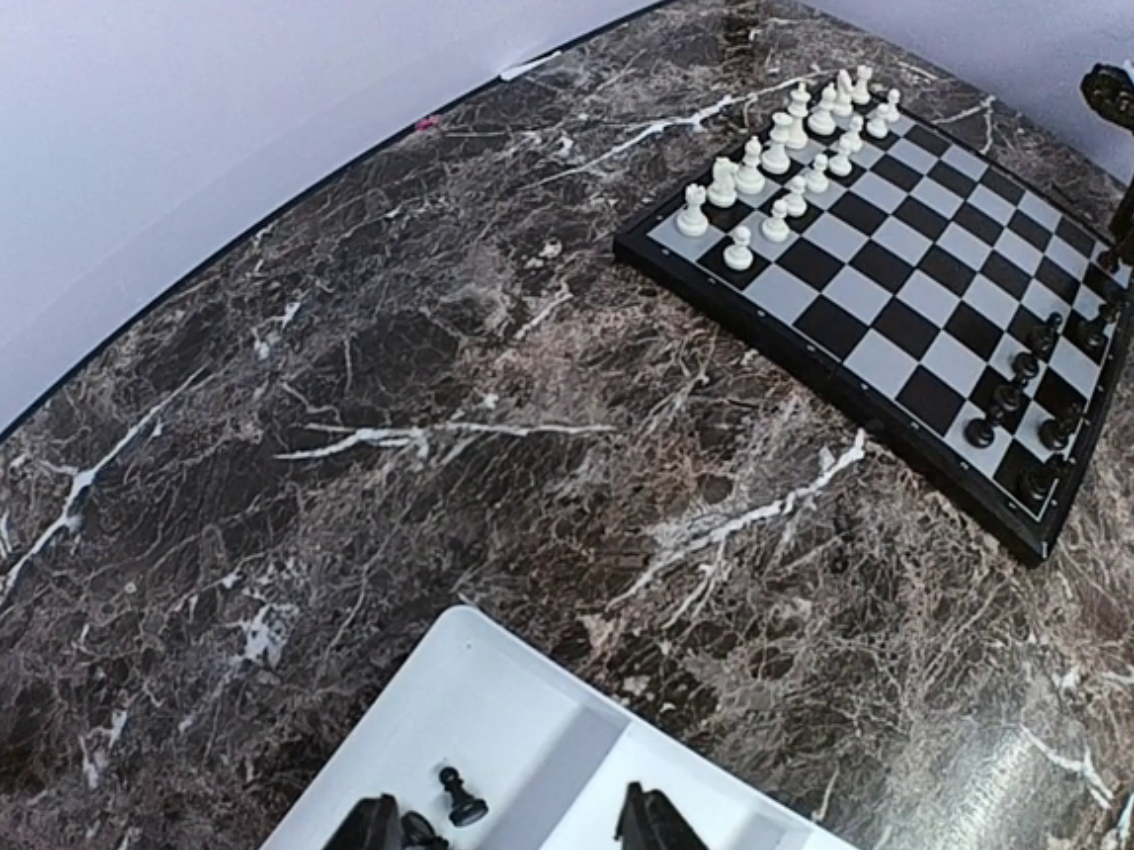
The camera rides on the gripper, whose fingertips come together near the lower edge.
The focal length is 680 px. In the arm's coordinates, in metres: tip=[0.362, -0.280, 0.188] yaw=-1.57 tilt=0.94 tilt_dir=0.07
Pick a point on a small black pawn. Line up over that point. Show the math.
Small black pawn: pixel (469, 809)
Where the gripper would land: (553, 820)
Error right in the picture ≈ -0.032 m
Error up in the picture ≈ 0.004 m
Picture right, in the arm's axes = (cos(yaw), sin(yaw)) = (cos(-1.57), sin(-1.57)) = (0.001, -1.000)
Picture up, in the arm's axes = (-sin(yaw), cos(yaw)) = (1.000, 0.001)
Move = error right × picture right + error up × picture up = -0.032 × (0.001, -1.000) + 0.004 × (1.000, 0.001) = (0.004, 0.032) m
Goal = tip + move = (0.362, -0.280) + (0.004, 0.032) = (0.366, -0.248) m
Length of the move = √(0.004² + 0.032²) = 0.032 m
Lined up before moving (within 0.02 m)? 0.032 ≥ 0.02, so no
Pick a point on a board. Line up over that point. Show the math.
Board: pixel (917, 273)
Where the gripper would land: (553, 820)
Error right in the picture ≈ 0.222 m
Error up in the picture ≈ 0.255 m
Picture right, in the arm's axes = (cos(yaw), sin(yaw)) = (cos(-1.57), sin(-1.57)) = (0.001, -1.000)
Picture up, in the arm's axes = (-sin(yaw), cos(yaw)) = (1.000, 0.001)
Move = error right × picture right + error up × picture up = 0.222 × (0.001, -1.000) + 0.255 × (1.000, 0.001) = (0.255, -0.222) m
Goal = tip + move = (0.362, -0.280) + (0.255, -0.222) = (0.617, -0.502) m
Length of the move = √(0.255² + (-0.222)²) = 0.338 m
Lined up before moving (within 0.02 m)? 0.338 ≥ 0.02, so no
